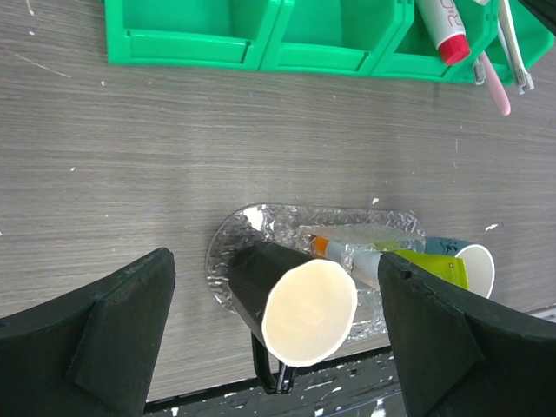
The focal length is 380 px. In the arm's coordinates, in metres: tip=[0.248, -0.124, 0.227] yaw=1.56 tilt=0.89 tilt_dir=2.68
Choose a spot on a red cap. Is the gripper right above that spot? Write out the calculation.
Red cap: at (453, 48)
Spot straight below the gripper: (165, 210)
Gap right in the picture: about 0.273 m
Gap up in the picture: about 0.161 m
Picture right, in the arm's axes = (cos(yaw), sin(yaw)) = (cos(1.56), sin(1.56)) = (0.011, 1.000)
Picture up, in the arm's axes = (-sin(yaw), cos(yaw)) = (-1.000, 0.011)
Move = gap right * picture right + gap up * picture up = 0.273 * (0.011, 1.000) + 0.161 * (-1.000, 0.011) = (-0.158, 0.275) m
Target = tip + move = (0.248, -0.124) + (-0.158, 0.275) = (0.090, 0.151) m
Length of the move = sqrt((-0.158)^2 + 0.275^2) = 0.317 m
Lined up (within 0.02 m)? 0.317 >= 0.02, so no
